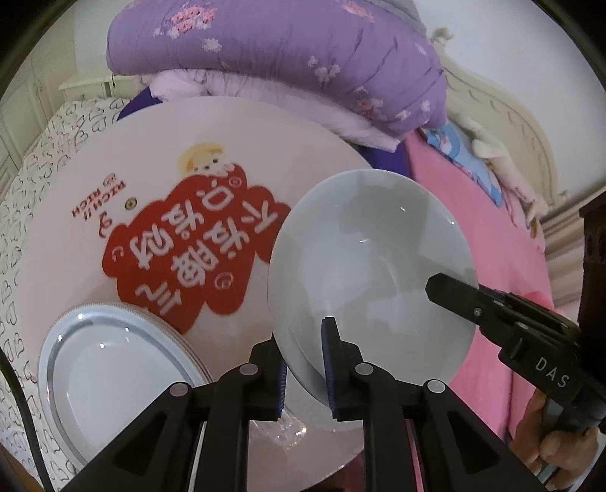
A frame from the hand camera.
Find the distance between the round tabletop at column 242, row 125 and the camera. Round it.
35cm
Find the distance between the point at column 167, row 272 and the camera. Round it.
24cm
Find the distance between the point at column 400, row 295 and the camera. Round it.
17cm
Find the distance between the point at column 162, row 378 and the camera. Round it.
20cm
Find the distance between the point at column 423, row 422 and the camera. Round it.
6cm
